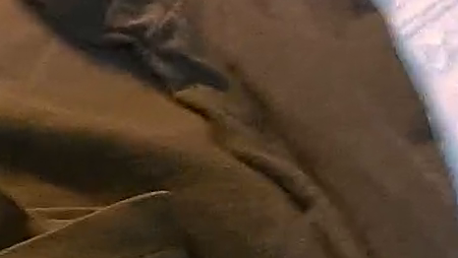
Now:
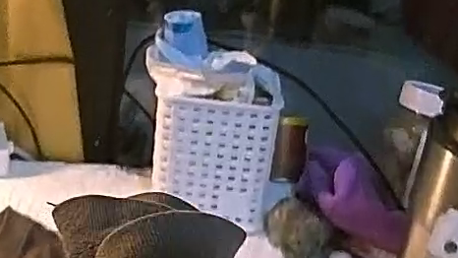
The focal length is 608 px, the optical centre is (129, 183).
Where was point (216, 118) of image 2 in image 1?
out of view
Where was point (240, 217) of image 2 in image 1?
out of view
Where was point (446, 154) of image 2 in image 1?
out of view
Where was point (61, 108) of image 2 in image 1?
out of view
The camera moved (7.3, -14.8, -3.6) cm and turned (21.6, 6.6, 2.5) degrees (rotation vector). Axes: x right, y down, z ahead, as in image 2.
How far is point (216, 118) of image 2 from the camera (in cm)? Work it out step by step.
In image 1: out of view, so can't triangulate
Depth ≈ 45.9 cm
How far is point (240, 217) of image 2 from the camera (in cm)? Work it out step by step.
In image 1: out of view, so can't triangulate
Depth ≈ 49.7 cm
